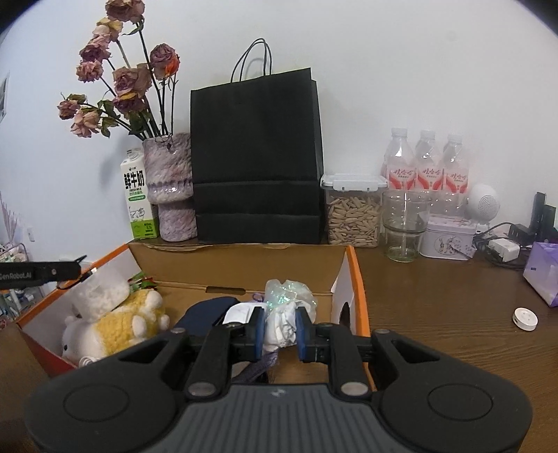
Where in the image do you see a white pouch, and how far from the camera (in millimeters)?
(100, 294), 216 millimeters

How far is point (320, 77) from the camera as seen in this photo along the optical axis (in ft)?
1.496

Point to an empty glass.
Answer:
[405, 223]

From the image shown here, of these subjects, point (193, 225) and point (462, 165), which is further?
point (193, 225)

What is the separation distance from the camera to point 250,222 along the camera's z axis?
498 millimetres

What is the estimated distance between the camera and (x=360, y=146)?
497mm

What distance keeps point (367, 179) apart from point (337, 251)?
205 millimetres

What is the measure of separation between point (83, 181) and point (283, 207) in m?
0.799

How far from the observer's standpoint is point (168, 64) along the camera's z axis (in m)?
0.314

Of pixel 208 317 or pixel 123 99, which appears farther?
pixel 123 99

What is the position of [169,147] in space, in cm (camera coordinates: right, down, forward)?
(-22.8, -21.5, 47.2)

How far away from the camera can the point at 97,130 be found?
434 mm

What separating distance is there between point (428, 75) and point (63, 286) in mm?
728

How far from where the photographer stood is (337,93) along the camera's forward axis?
0.463m

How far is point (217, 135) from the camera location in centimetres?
45.5

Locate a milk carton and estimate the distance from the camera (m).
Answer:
(137, 202), 0.572 m

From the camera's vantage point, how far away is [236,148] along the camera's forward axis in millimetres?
455

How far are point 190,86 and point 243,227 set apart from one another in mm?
390

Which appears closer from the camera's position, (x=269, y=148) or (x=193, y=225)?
(x=269, y=148)

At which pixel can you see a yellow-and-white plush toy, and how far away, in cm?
(115, 327), 19.5 cm

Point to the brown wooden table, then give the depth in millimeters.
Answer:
(435, 296), 304 millimeters

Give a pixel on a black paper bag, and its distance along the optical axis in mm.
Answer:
(255,157), 451 mm

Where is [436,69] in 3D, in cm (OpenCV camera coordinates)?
(33.5, -38.8, 37.5)
